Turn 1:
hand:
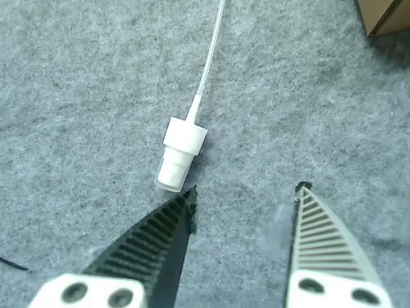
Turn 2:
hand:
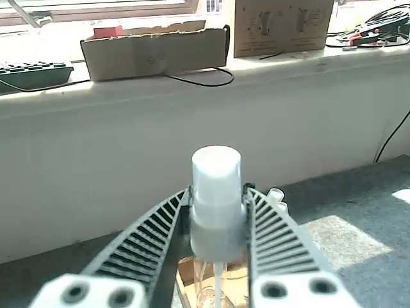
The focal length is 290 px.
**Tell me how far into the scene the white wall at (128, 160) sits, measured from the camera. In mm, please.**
458

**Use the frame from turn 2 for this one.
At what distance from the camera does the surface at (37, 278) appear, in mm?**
426

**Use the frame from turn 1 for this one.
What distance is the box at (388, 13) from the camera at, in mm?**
143

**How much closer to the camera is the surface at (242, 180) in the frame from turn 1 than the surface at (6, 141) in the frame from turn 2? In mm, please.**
211

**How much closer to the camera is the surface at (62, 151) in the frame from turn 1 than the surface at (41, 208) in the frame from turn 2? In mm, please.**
247

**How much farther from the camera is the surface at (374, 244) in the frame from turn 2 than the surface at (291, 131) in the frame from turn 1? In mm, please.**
282

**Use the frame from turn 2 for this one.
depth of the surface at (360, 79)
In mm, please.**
545

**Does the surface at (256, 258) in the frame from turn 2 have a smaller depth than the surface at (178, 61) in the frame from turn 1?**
yes

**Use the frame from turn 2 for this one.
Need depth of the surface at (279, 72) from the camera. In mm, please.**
448

